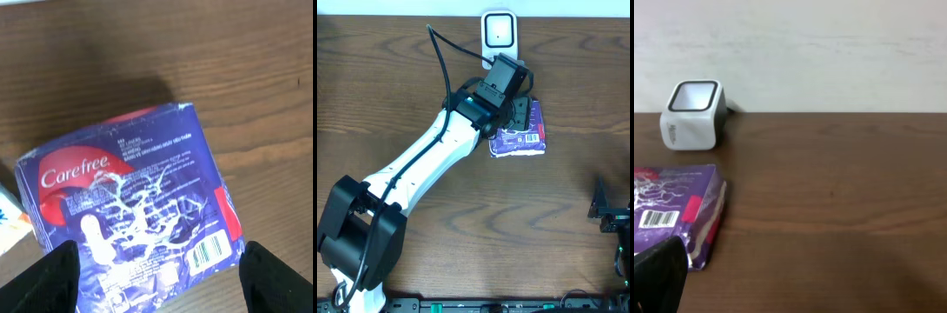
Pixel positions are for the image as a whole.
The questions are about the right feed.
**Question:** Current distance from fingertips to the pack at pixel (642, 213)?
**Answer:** 23.7 cm

